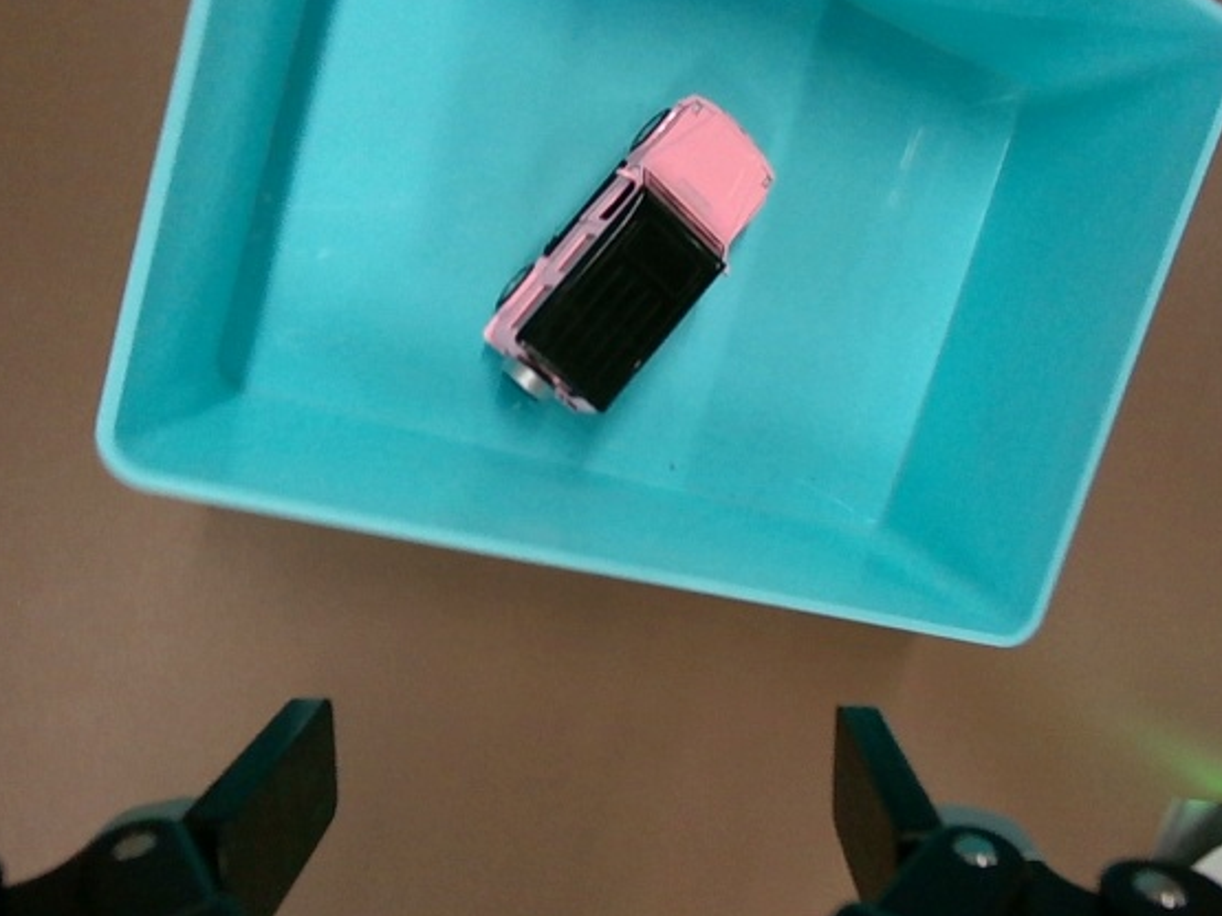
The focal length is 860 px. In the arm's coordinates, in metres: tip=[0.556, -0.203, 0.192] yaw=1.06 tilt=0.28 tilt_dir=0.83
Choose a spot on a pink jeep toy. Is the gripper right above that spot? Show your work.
Pink jeep toy: at (628, 256)
Going straight down, the gripper lands at: (518, 548)
Gap right in the image: about 0.050 m
Gap up in the image: about 0.088 m
Image right, in the arm's axes = (cos(yaw), sin(yaw)) = (cos(1.06), sin(1.06)) = (0.489, 0.872)
Image up, in the arm's axes = (-sin(yaw), cos(yaw)) = (-0.872, 0.489)
Move = gap right * image right + gap up * image up = 0.050 * (0.489, 0.872) + 0.088 * (-0.872, 0.489) = (-0.052, 0.087) m
Goal = tip + move = (0.556, -0.203) + (-0.052, 0.087) = (0.504, -0.116) m
Distance to move = sqrt((-0.052)^2 + 0.087^2) = 0.101 m
Lined up (within 0.02 m)? 0.101 >= 0.02, so no
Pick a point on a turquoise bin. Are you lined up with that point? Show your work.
Turquoise bin: at (205, 208)
Going straight down, the gripper lands at: (518, 548)
Gap right in the image: about -0.082 m
Gap up in the image: about 0.103 m
Image right, in the arm's axes = (cos(yaw), sin(yaw)) = (cos(1.06), sin(1.06)) = (0.489, 0.872)
Image up, in the arm's axes = (-sin(yaw), cos(yaw)) = (-0.872, 0.489)
Move = gap right * image right + gap up * image up = -0.082 * (0.489, 0.872) + 0.103 * (-0.872, 0.489) = (-0.130, -0.021) m
Goal = tip + move = (0.556, -0.203) + (-0.130, -0.021) = (0.426, -0.224) m
Distance to move = sqrt((-0.130)^2 + (-0.021)^2) = 0.132 m
Lined up (within 0.02 m)? 0.132 >= 0.02, so no
